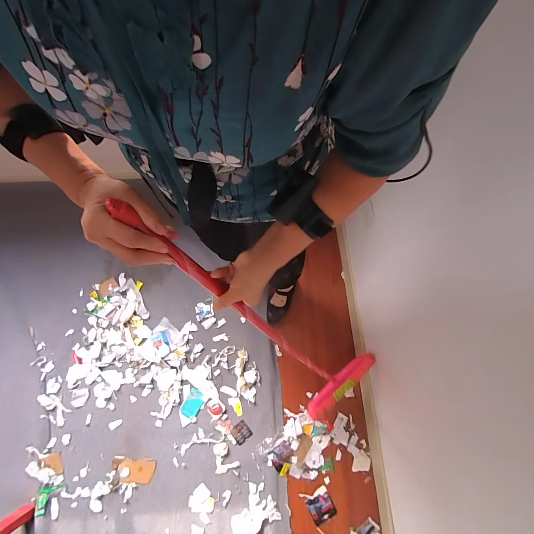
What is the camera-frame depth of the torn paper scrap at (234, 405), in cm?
115.5
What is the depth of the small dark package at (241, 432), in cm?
112.4
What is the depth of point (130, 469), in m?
1.079
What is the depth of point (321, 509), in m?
1.048
